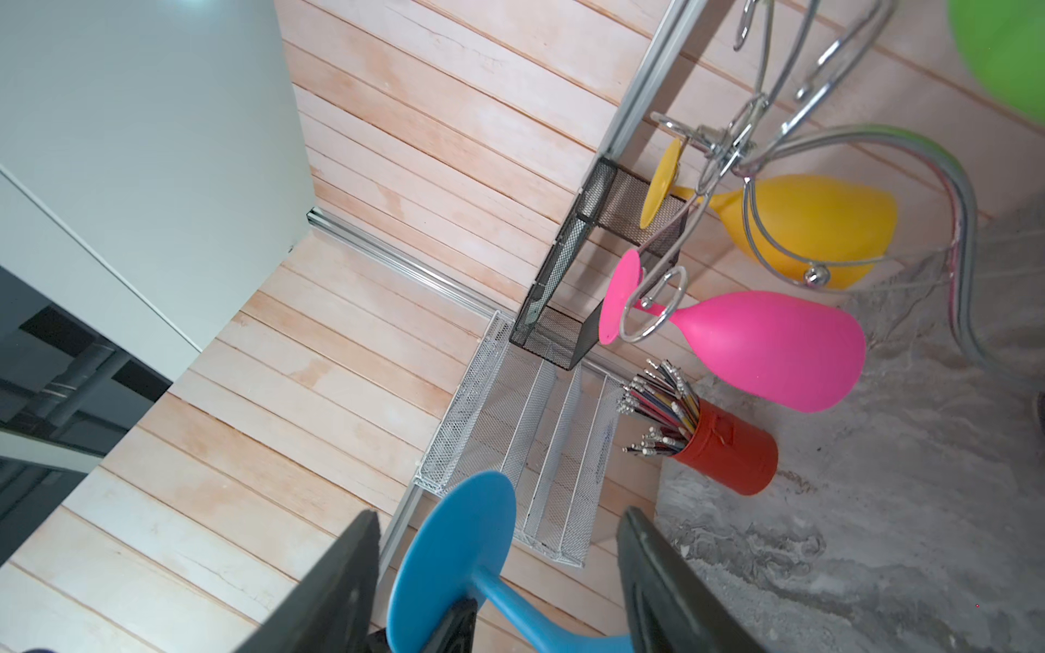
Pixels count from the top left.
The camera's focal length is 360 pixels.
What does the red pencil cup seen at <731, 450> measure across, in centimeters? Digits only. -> 11.4
